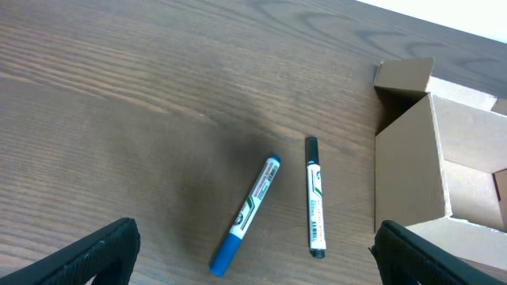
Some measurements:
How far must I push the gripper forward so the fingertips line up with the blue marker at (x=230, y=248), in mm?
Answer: About 107 mm.
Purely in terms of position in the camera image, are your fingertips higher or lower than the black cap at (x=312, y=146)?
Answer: Lower.
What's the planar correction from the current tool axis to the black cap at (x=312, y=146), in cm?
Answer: 7.1 cm to the right; 7.1 cm down.
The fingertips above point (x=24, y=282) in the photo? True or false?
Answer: True.
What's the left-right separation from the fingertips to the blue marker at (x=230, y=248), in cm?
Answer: 2.4 cm to the left.
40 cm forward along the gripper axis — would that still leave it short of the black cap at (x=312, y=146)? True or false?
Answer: False.
